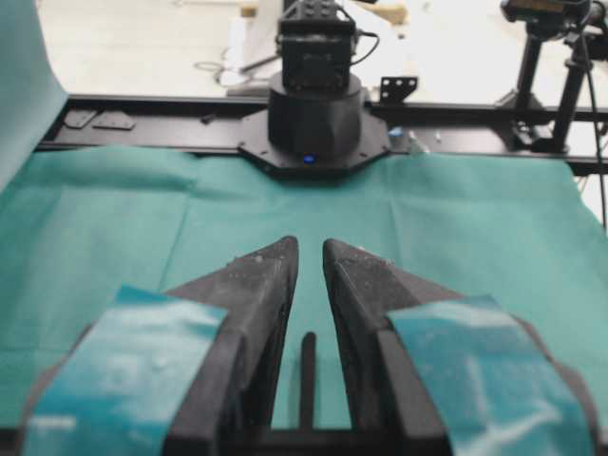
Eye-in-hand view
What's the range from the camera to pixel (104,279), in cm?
Roughly 54 centimetres from the viewpoint.
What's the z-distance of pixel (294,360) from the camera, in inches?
Approximately 18 inches.
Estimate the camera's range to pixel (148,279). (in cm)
Somewhere near 54 centimetres.
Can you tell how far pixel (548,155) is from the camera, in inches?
30 inches.
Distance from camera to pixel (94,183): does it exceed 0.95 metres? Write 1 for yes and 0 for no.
0
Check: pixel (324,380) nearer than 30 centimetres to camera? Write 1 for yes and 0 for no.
0
